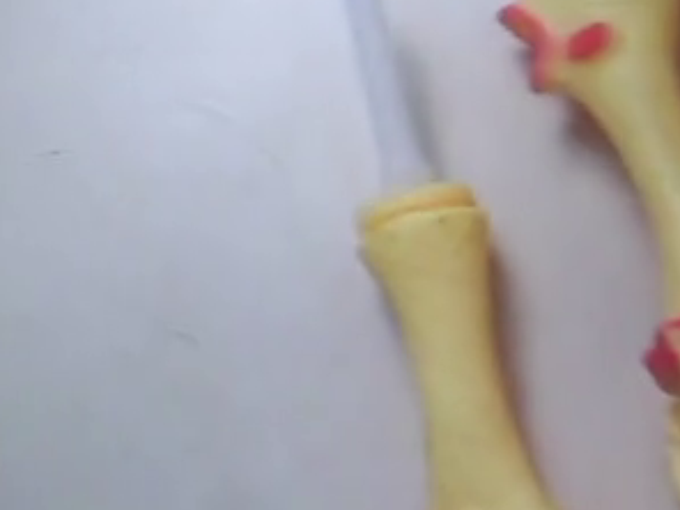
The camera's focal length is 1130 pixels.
how far the point near (495, 501) from the pale tube near (382, 53)
I need it in centimetres. Just the number.

15.7

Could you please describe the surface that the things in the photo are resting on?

They are on a plain, pale surface with a few faint marks.

What's the distance to the point near (495, 501) from the camera position (centimetres)? Just the number.

30.6

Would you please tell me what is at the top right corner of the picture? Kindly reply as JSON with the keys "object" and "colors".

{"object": "part of a smooth, rubbery-looking item", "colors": ["yellow", "red"]}

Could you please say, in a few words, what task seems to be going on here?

Perhaps handling or sorting rubbery items

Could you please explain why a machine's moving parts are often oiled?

Oil reduces friction between the parts, so they move smoothly and wear out more slowly.

